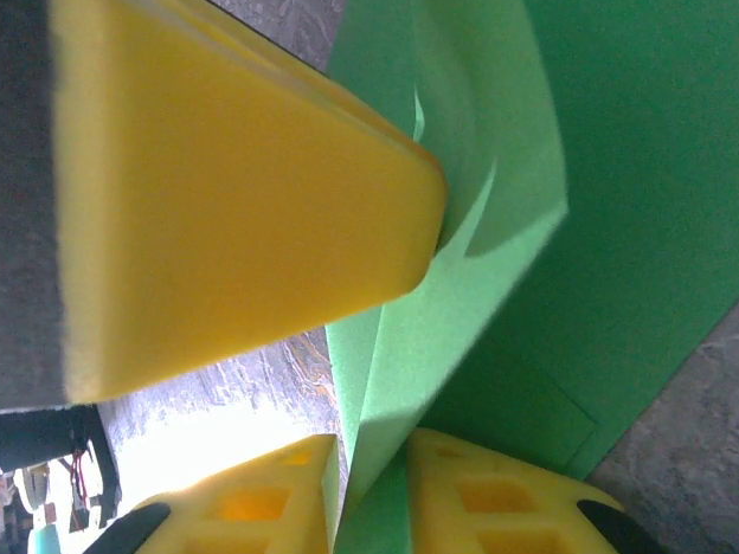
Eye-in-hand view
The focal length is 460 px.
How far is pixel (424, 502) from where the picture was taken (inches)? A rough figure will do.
3 inches.
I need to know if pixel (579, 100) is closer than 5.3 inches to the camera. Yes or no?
Yes.
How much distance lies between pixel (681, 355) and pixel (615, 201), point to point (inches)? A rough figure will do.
1 inch.
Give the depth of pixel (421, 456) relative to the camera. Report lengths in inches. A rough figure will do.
3 inches.
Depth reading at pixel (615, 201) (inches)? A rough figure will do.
3 inches.
